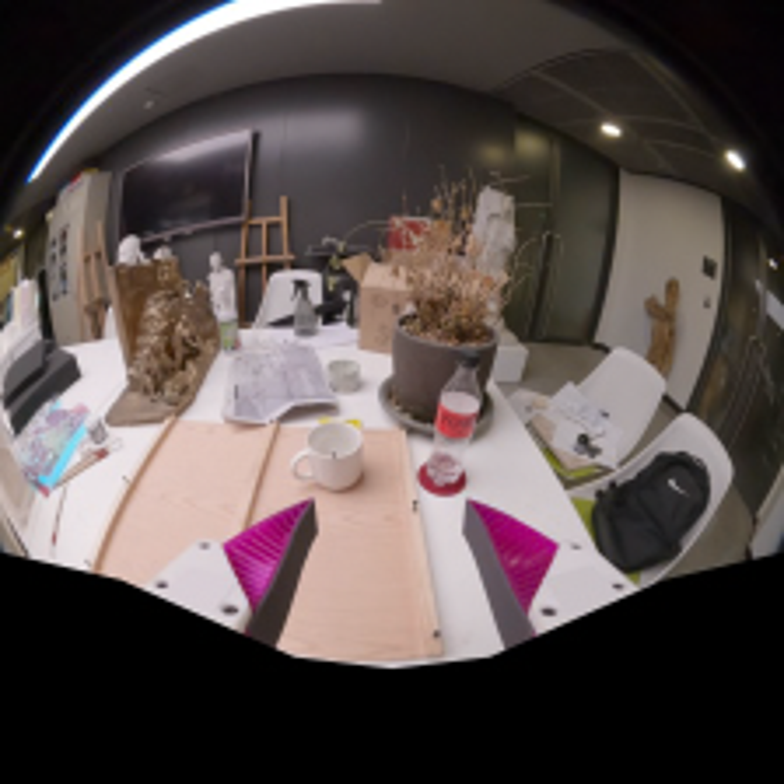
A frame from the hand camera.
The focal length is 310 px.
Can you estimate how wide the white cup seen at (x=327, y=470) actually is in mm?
105 mm.

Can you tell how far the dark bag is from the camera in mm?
645 mm.

